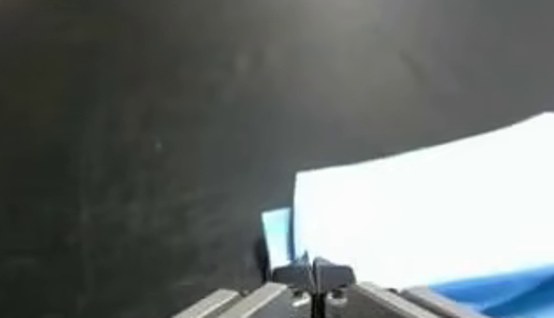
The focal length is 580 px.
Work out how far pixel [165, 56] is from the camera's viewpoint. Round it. 41 cm.
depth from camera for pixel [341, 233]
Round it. 26 cm.
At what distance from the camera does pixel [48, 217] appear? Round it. 31 cm.
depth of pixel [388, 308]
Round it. 19 cm.
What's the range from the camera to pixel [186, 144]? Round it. 33 cm.
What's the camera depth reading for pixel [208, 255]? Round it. 27 cm.
